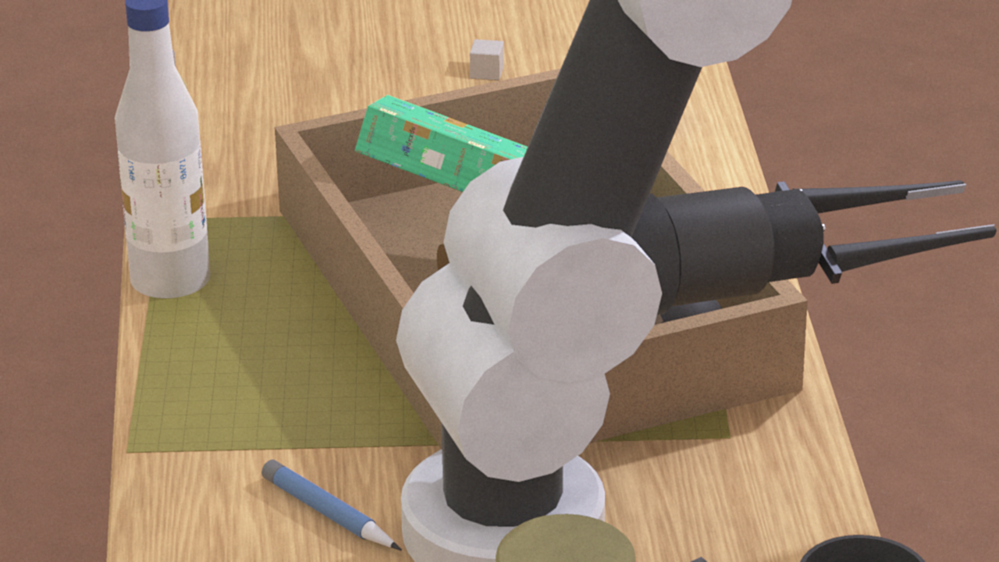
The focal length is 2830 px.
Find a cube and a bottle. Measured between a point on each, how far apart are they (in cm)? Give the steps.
Cube: pixel (486, 59), depth ≈ 237.6 cm
Bottle: pixel (160, 163), depth ≈ 204.0 cm
Offset in the image plane ≈ 25.5 cm
Depth offset = 237.6 − 204.0 = 33.6 cm
Distance = √(offset in the image plane² + depth offset²) = √(25.5² + 33.6²) = 42.2 cm
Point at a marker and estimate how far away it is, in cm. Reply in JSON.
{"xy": [325, 503], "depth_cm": 186.5}
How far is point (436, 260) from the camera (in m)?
2.138
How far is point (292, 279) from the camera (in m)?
2.122
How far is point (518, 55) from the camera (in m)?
2.423
